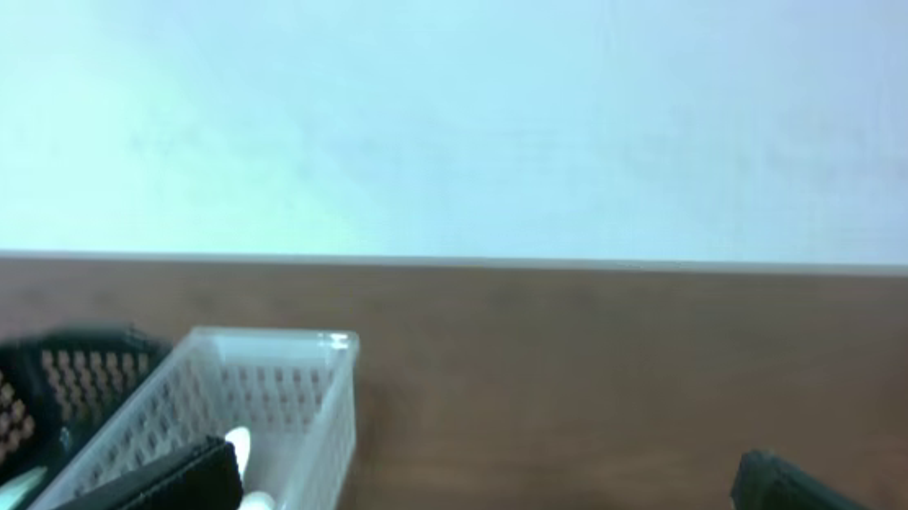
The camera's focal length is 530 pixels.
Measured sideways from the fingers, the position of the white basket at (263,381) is 16.0 centimeters to the left.
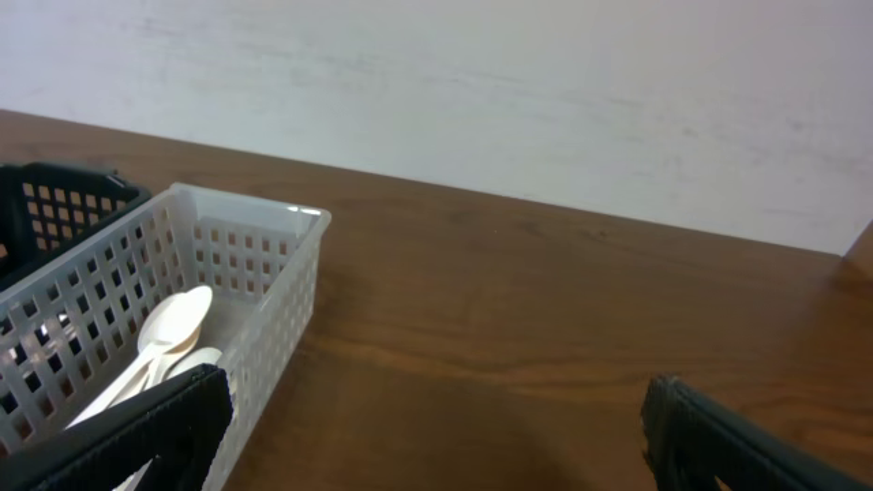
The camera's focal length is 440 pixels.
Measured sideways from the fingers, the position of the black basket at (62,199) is 30.1 centimeters to the left.
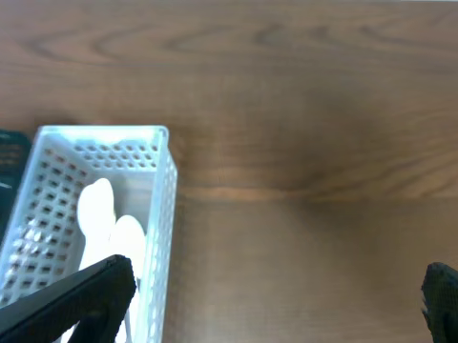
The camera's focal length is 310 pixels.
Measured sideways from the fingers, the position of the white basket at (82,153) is 21.0 centimeters to the left.
